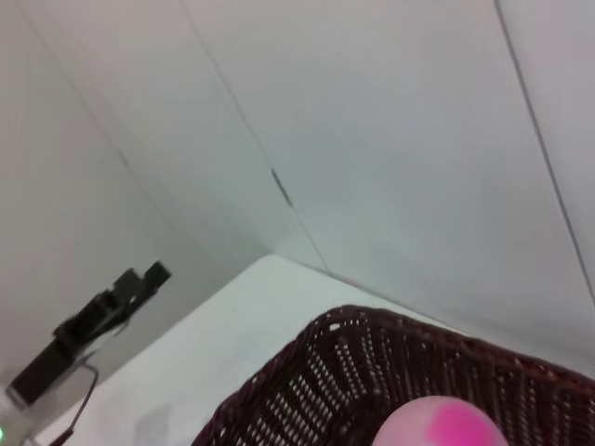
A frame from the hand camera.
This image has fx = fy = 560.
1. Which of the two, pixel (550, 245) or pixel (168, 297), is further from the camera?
Pixel (168, 297)
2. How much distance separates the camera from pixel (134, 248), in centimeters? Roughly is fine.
122 cm
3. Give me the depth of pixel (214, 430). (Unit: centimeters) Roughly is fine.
47 cm
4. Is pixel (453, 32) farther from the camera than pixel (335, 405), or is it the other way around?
Pixel (335, 405)
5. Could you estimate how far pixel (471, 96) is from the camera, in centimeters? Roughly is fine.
37 cm
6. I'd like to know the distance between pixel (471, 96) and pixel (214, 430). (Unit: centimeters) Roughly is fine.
33 cm
